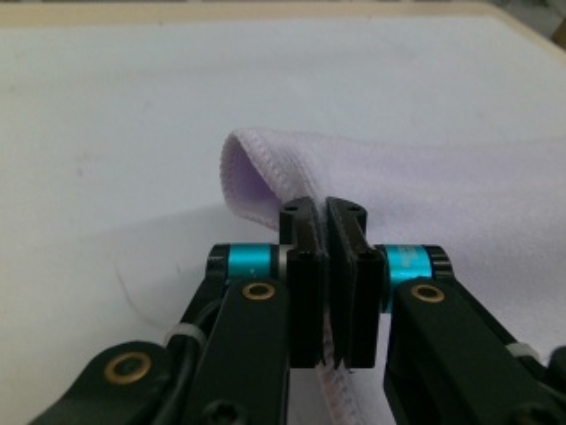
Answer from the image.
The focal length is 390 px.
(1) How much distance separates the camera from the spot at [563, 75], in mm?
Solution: 391
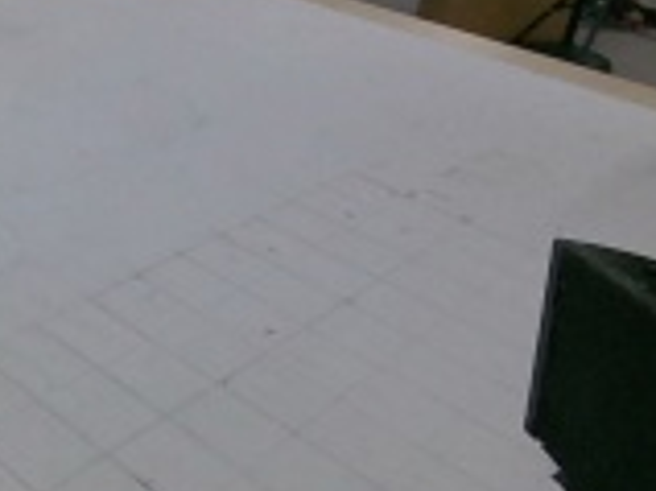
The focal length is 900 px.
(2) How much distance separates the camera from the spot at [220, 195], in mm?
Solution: 317
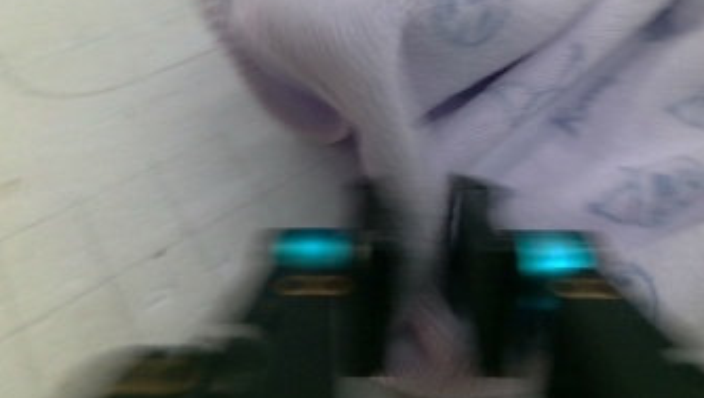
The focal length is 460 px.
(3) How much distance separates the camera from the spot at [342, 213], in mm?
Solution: 118
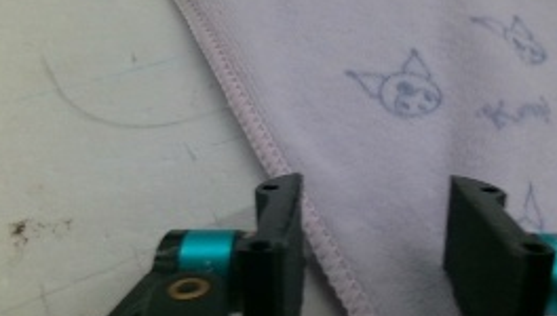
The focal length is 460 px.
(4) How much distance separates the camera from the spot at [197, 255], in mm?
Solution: 77
